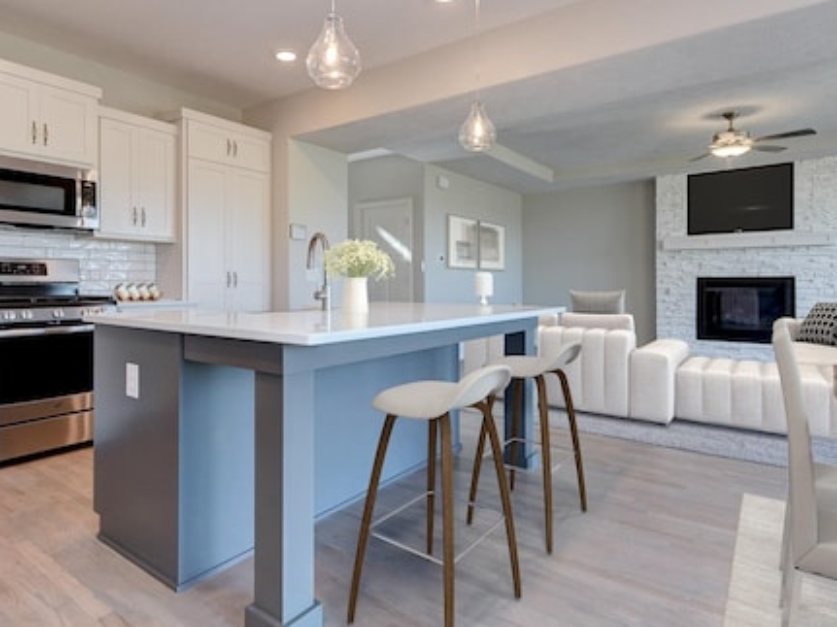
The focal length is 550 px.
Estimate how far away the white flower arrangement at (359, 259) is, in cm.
231.4
